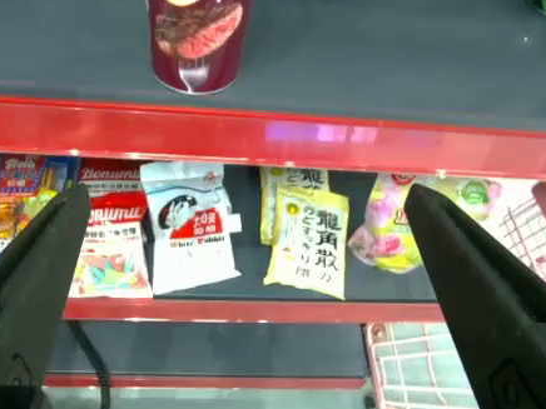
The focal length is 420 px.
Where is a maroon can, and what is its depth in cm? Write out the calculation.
Location: (195, 33)
Opposite edges: (150, 41), (243, 41)
Size in the image = 243 - 150 = 93 px
Real size ≈ 6.1 cm
Distance from the camera = focal length · real size / size in the image = 420 · 6.1 / 93 = 27.5 cm
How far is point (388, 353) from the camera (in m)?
1.063
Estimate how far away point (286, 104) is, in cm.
29.4
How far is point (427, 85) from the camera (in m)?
0.320
